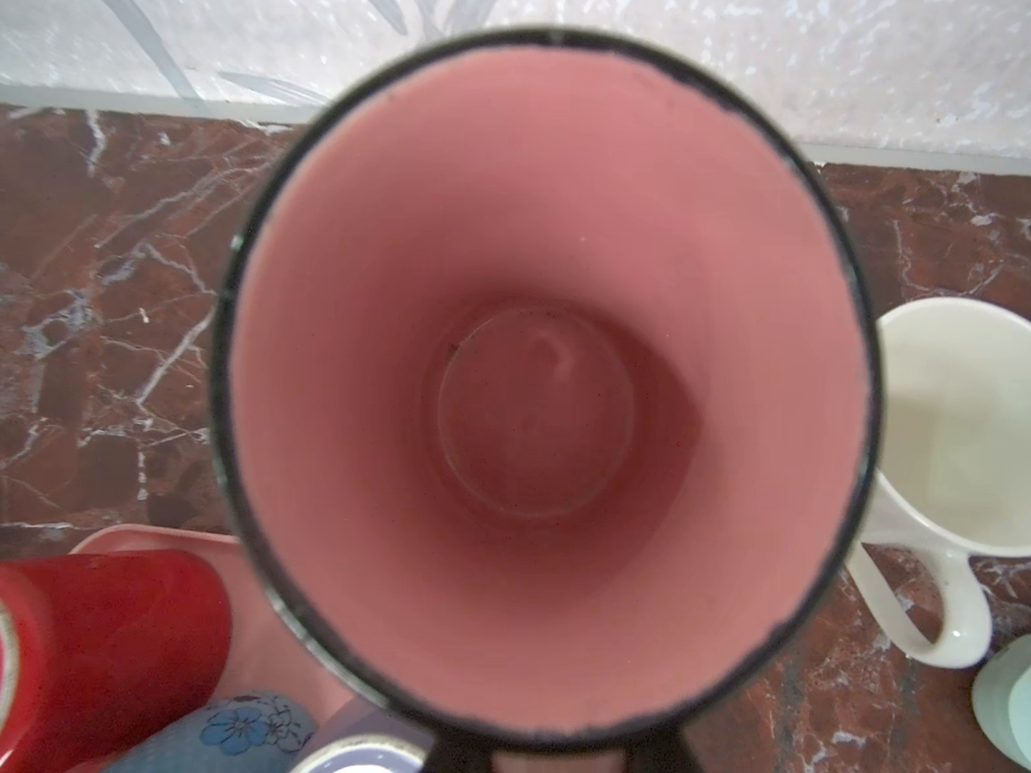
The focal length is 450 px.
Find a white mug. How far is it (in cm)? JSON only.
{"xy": [998, 441], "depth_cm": 17.4}
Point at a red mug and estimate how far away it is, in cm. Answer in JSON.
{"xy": [84, 645], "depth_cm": 16.5}
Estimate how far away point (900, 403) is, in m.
0.211
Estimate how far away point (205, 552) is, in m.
0.244
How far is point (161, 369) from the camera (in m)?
0.282
